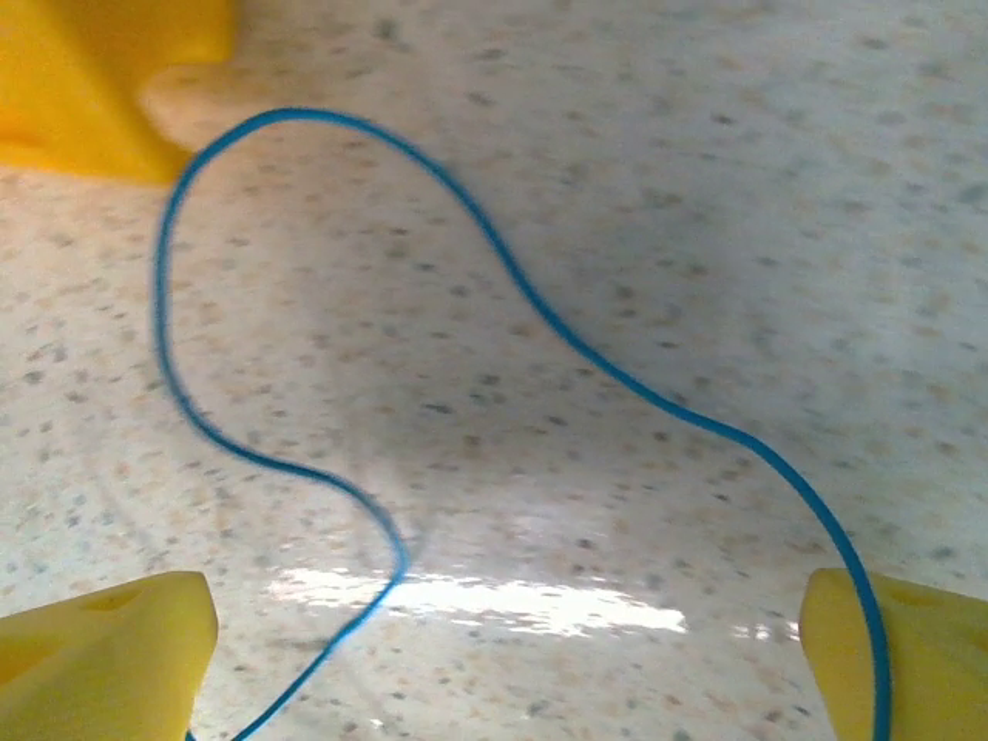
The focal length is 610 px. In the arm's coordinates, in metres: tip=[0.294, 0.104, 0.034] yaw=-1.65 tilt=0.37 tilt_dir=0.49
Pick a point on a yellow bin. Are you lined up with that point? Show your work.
Yellow bin: at (77, 57)
Where the gripper would land: (531, 537)
Gap right in the picture ≈ -0.048 m
Gap up in the picture ≈ 0.076 m
Picture right, in the arm's axes = (cos(yaw), sin(yaw)) = (cos(-1.65), sin(-1.65)) = (-0.079, -0.997)
Picture up, in the arm's axes = (-sin(yaw), cos(yaw)) = (0.997, -0.079)
Move = gap right × picture right + gap up × picture up = -0.048 × (-0.079, -0.997) + 0.076 × (0.997, -0.079) = (0.080, 0.042) m
New position = tip + move = (0.294, 0.104) + (0.080, 0.042) = (0.374, 0.146) m
Length of the move = √(0.080² + 0.042²) = 0.090 m
Lined up (within 0.02 m)? 0.090 ≥ 0.02, so no
